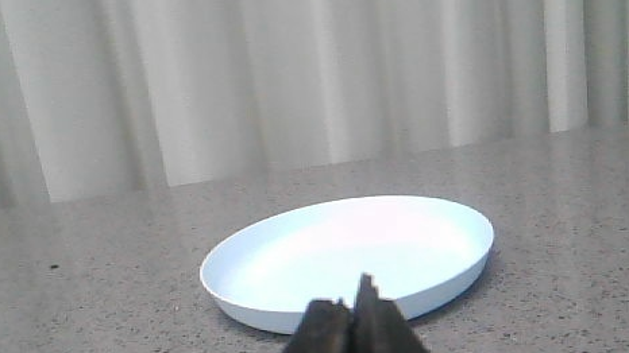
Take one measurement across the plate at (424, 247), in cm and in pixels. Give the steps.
Physical size ≈ 17.6 cm
Opposite edges: (202, 281), (491, 243)
Size in pixels = √((491 − 202)² + (281 − 243)²) = 291 px
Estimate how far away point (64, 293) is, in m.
0.467
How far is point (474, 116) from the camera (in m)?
0.704
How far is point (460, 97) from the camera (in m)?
0.697
